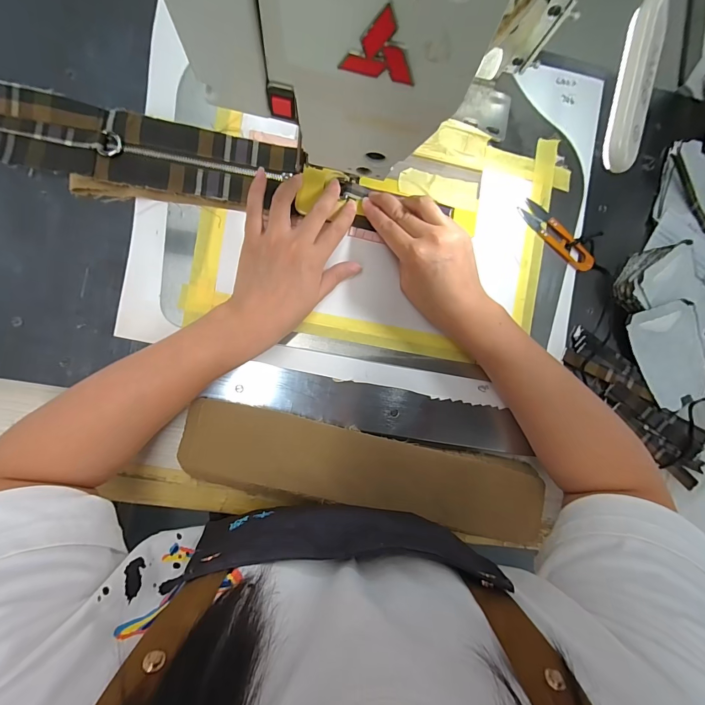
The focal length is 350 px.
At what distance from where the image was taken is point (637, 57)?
21.1 centimetres

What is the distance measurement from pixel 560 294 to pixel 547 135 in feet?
0.587

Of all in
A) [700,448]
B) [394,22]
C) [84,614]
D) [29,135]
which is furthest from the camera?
[700,448]

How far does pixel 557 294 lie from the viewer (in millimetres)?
397

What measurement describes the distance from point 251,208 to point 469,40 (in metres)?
0.212

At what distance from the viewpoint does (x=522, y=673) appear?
0.662ft

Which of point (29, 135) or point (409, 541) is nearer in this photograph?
point (409, 541)

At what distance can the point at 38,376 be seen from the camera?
0.330m

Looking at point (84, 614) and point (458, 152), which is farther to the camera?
point (458, 152)

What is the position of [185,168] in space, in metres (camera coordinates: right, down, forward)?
(-0.162, -0.179, 0.344)

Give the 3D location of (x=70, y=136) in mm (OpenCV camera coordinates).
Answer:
(-263, -201, 331)

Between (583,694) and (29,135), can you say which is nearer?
(583,694)

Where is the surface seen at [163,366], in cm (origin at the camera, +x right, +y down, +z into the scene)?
(-15.8, 1.2, 29.6)

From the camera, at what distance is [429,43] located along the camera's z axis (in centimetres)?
16.2

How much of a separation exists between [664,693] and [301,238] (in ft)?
1.251

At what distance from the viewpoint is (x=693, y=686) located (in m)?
0.194

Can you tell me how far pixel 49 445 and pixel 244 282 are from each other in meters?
0.194

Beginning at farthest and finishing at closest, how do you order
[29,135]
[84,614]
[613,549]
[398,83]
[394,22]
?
1. [29,135]
2. [613,549]
3. [84,614]
4. [398,83]
5. [394,22]

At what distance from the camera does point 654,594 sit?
0.242 metres

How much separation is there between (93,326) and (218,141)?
21.7cm

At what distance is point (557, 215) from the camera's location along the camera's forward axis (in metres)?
0.405

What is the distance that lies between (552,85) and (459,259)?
258 mm

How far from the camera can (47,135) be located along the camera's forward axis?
327 millimetres
